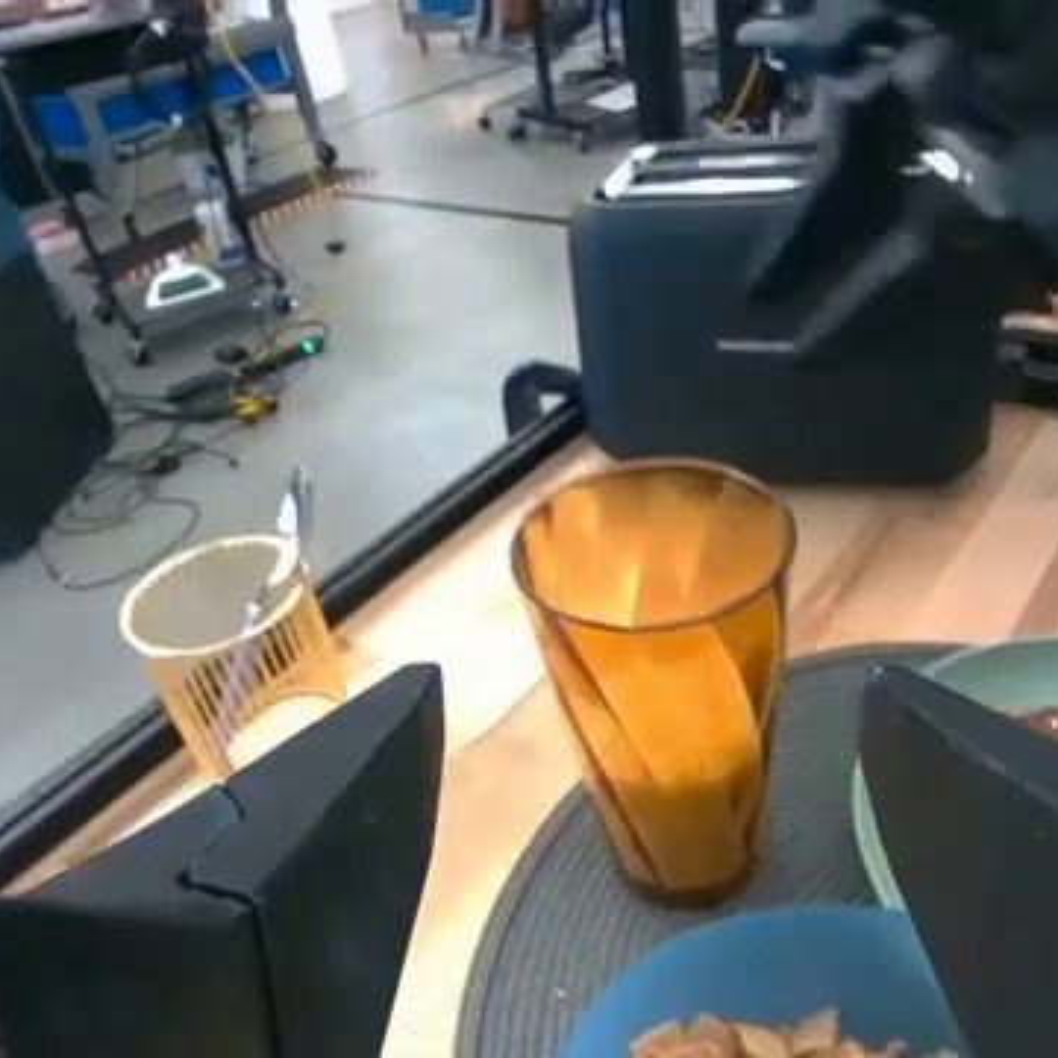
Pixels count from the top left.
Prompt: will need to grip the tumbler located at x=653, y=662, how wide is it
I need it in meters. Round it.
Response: 0.07 m

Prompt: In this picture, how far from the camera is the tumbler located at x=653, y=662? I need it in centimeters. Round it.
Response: 28 cm

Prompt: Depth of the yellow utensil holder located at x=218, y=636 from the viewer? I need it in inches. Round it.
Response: 16 in

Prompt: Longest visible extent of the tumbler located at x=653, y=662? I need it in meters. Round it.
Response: 0.15 m

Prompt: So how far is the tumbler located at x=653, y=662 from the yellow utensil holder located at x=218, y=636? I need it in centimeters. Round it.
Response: 22 cm

